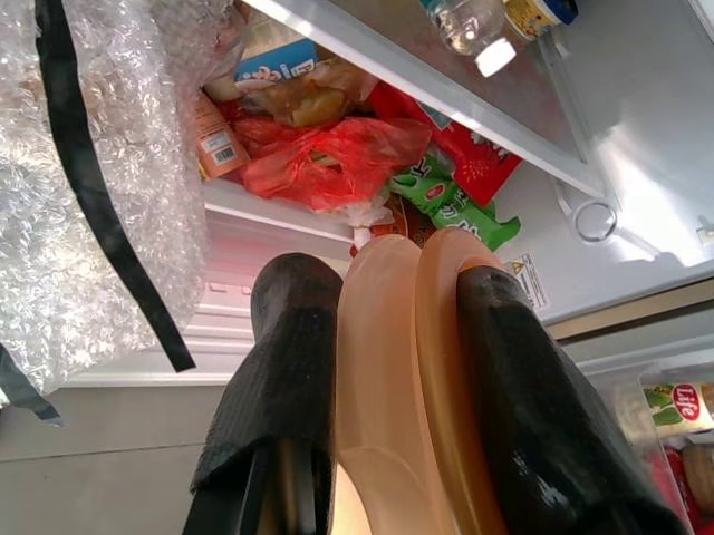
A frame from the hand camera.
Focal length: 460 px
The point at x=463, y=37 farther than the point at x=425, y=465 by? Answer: 29.0 centimeters, approximately.
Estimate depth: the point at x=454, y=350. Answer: It's about 7.2 centimeters away.
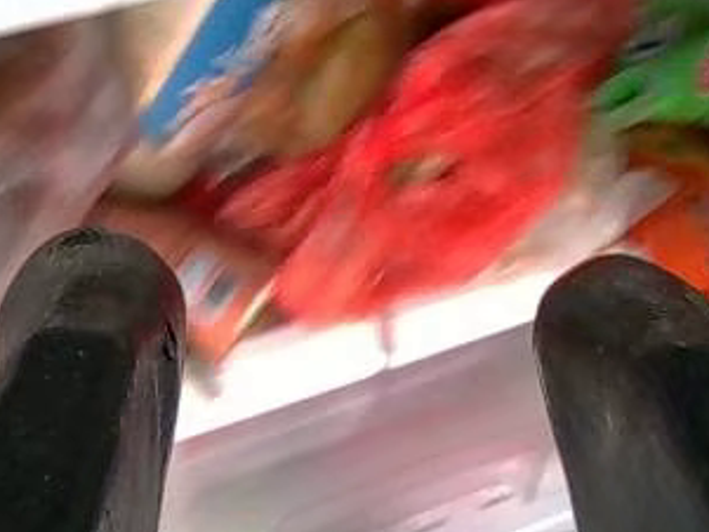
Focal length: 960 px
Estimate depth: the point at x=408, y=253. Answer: It's about 36.3 centimeters away.
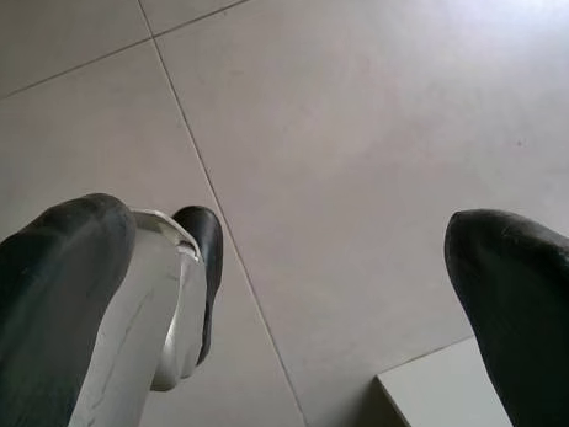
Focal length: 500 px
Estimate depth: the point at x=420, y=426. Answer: It's about 53.5 centimeters away.
